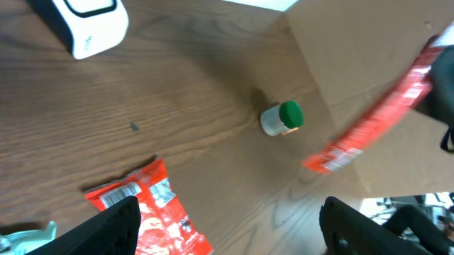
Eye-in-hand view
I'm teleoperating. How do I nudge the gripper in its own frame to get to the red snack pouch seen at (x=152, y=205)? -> left 10.0 cm, down 15.3 cm, forward 15.5 cm
